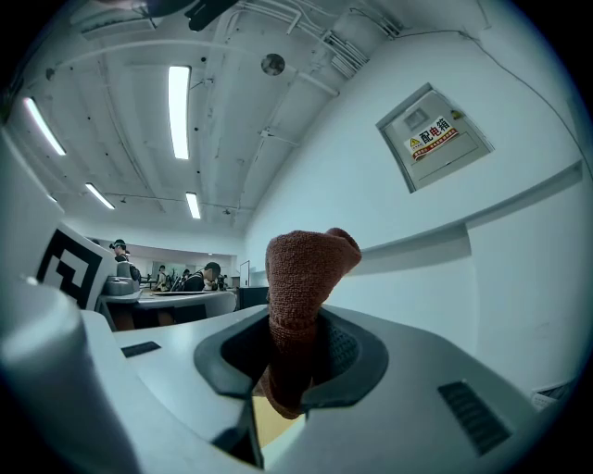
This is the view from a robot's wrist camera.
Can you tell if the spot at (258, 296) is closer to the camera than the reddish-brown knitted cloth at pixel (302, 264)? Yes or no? no
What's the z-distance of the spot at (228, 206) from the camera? 3.55 m
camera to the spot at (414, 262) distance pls 0.64 m
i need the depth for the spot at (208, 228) 4.37 m
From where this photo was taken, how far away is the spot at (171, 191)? 2.77 m
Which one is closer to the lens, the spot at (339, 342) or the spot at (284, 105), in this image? the spot at (339, 342)
